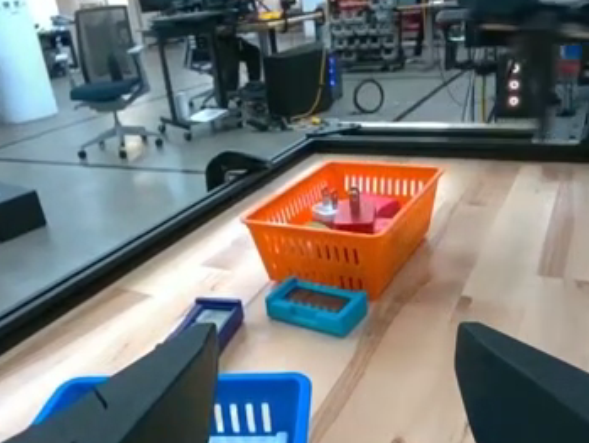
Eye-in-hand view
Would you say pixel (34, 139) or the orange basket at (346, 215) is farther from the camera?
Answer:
pixel (34, 139)
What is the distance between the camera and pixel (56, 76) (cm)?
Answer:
571.0 cm
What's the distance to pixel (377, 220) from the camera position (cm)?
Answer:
44.6 cm
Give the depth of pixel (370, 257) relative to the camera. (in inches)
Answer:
14.6 in
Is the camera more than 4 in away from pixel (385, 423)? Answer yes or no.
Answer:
yes
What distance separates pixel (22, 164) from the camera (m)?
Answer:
4.450 m
